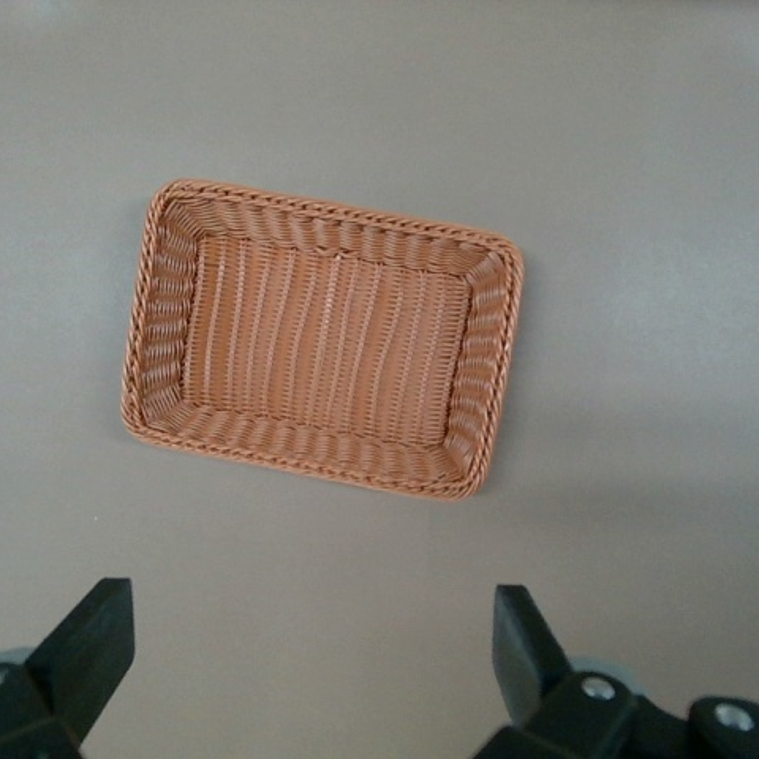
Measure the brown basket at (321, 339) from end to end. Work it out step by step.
Real size: about 34.5 cm
Edge pixels: (134, 305), (506, 373)
Size in pixels = sqrt((506 - 134)^2 + (373 - 305)^2) = 378 px
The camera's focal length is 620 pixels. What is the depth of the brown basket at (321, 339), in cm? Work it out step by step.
Distance = focal length * real size / size in pixels = 620 * 34.5 / 378 = 56.6 cm
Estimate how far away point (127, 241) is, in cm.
61.6
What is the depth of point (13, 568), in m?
0.644
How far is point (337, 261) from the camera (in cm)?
60.9
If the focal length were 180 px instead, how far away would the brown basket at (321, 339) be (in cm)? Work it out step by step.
Distance = focal length * real size / size in pixels = 180 * 34.5 / 378 = 16.4 cm
